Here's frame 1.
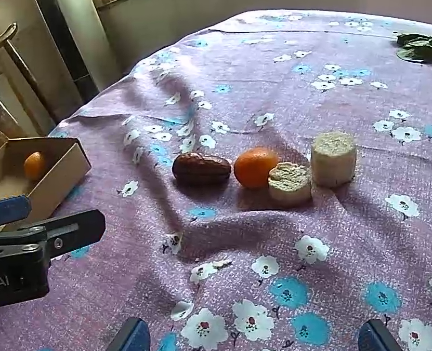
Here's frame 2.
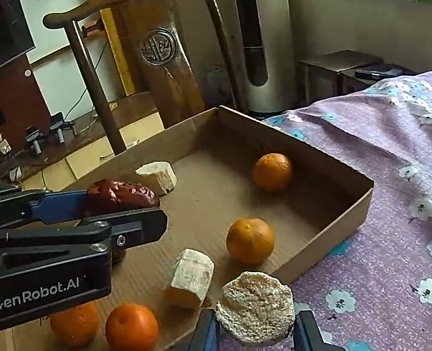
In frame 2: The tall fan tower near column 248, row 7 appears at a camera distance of 168 centimetres.
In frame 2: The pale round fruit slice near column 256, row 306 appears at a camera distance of 11 centimetres.
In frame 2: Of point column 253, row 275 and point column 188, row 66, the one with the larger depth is point column 188, row 66.
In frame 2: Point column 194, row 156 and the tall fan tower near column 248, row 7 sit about 165 centimetres from each other.
